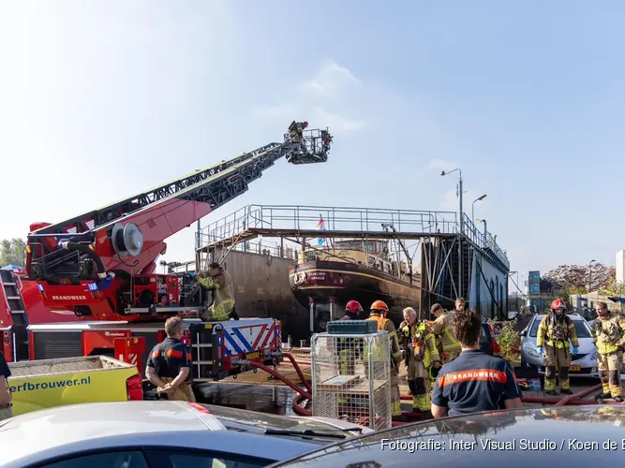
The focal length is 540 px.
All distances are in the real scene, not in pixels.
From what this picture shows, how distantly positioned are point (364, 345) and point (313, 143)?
16499mm

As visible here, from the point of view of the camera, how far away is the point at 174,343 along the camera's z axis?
568 cm

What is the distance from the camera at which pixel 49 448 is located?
2.32m

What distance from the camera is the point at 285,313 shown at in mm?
27894

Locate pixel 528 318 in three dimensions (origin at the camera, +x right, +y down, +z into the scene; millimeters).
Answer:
(12428, 4872, 31124)

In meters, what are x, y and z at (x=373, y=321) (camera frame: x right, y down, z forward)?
(0.66, 0.96, 5.91)

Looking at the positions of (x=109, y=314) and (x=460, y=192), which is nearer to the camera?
(x=109, y=314)

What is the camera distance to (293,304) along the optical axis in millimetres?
28471

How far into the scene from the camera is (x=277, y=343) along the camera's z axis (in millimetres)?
10134

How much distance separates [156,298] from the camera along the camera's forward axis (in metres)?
8.83

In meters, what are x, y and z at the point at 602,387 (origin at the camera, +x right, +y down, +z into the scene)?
(4.73, 2.50, 8.85)

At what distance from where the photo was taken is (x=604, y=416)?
1916 millimetres

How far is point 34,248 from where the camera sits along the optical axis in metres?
8.05

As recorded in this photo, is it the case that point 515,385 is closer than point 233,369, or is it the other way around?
point 515,385

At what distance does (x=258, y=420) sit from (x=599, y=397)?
7.53 metres

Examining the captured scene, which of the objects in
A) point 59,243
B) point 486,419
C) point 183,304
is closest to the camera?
point 486,419

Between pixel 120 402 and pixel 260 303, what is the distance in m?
22.1

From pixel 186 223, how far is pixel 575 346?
23.6 ft

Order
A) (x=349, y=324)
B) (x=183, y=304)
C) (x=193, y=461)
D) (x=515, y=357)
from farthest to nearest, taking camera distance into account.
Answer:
(x=515, y=357) > (x=183, y=304) > (x=349, y=324) > (x=193, y=461)

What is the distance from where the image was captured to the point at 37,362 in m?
5.51

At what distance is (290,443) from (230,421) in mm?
348

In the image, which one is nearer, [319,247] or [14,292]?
[14,292]

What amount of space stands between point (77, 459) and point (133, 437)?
0.78ft
